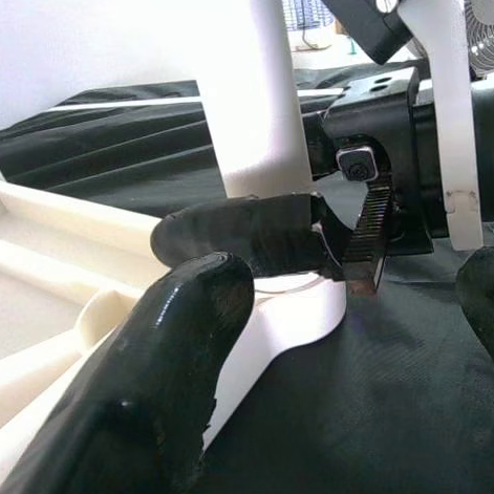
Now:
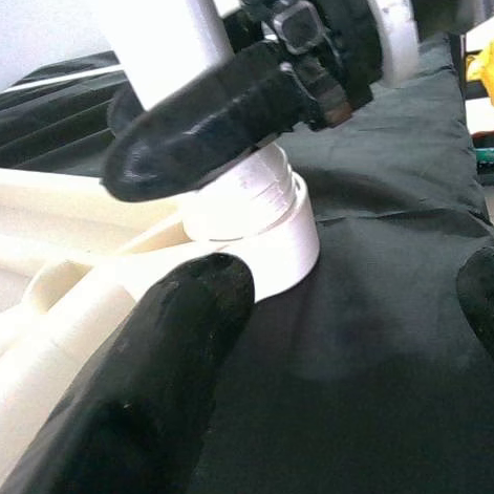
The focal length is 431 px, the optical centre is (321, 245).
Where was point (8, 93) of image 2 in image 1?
[53, 113]
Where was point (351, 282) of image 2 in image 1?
[381, 344]
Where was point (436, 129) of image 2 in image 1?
hidden
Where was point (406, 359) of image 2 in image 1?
[431, 424]
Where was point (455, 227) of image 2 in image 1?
hidden
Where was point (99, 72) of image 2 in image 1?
[142, 104]
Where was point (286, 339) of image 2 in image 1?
[320, 391]
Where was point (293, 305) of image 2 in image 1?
[326, 359]
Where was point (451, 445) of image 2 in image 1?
out of view
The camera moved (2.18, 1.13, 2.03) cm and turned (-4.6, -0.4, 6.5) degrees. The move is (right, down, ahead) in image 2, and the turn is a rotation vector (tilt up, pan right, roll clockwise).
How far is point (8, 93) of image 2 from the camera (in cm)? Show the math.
Same point in image 1: (53, 113)
Lens distortion: small
Corrected for the turn = (53, 113) rotated by (4.6, 0.4, -6.5) degrees = (35, 107)
Shift in x = 35 − 8 = 27 px
Pixels from centre = 35 − 321 = -286 px
Depth = (focal length × move right − pixels from centre × move ahead) / shift = (431 × 2.18 − (-286) × 2.03) / 27 = (939.58 − (-580.58)) / 27 = 1520.16 / 27 = 56.3 cm
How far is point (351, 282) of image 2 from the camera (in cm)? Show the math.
Same point in image 1: (381, 344)
Lens distortion: small
Corrected for the turn = (381, 344) rotated by (4.6, 0.4, -6.5) degrees = (392, 301)
Shift in x = 392 − 351 = 41 px
Pixels from centre = 392 − 321 = 71 px
Depth = (focal length × move right − pixels from centre × move ahead) / shift = (431 × 2.18 − 71 × 2.03) / 41 = (939.58 − 144.13) / 41 = 795.45 / 41 = 19.4 cm
